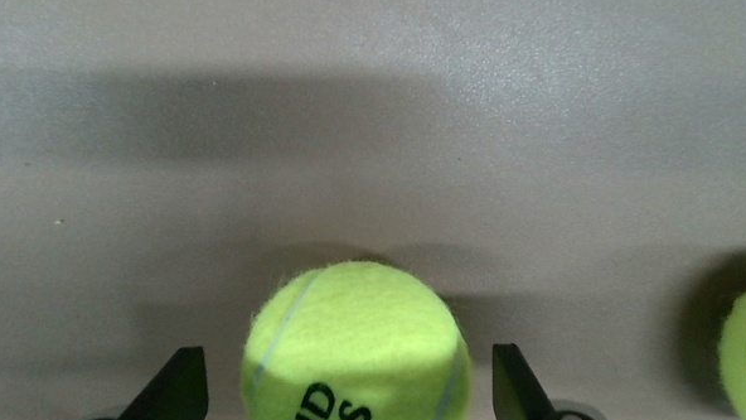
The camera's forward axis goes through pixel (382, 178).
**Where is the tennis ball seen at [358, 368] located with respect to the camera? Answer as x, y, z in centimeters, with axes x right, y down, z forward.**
(-0.6, 4.6, 11.9)

